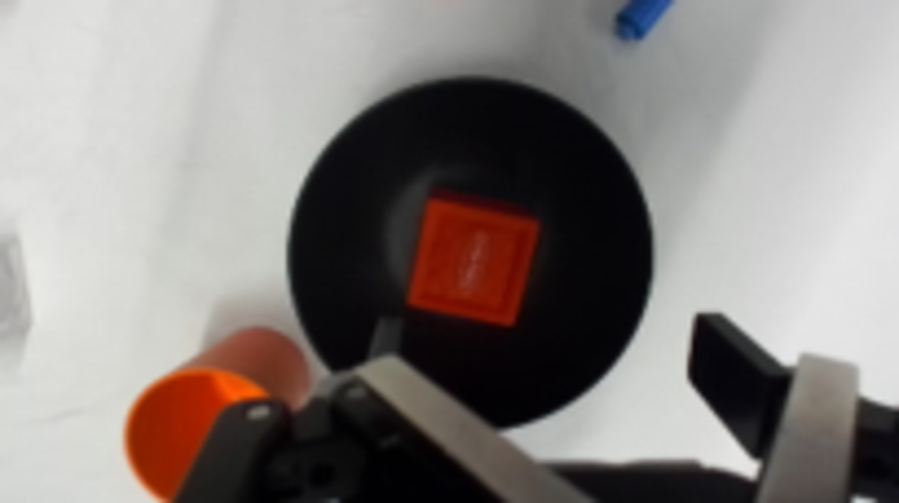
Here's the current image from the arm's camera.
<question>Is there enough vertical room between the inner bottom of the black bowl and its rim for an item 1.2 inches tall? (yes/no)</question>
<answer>Yes.</answer>
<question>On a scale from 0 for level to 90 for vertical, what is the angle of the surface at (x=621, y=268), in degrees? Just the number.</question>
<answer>67</answer>
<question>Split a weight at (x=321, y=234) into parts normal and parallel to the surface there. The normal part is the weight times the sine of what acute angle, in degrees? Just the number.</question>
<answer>27</answer>
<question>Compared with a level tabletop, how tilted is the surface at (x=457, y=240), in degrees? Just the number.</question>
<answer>3</answer>
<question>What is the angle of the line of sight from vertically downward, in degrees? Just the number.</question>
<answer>12</answer>
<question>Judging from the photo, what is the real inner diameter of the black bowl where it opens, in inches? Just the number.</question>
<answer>6.5</answer>
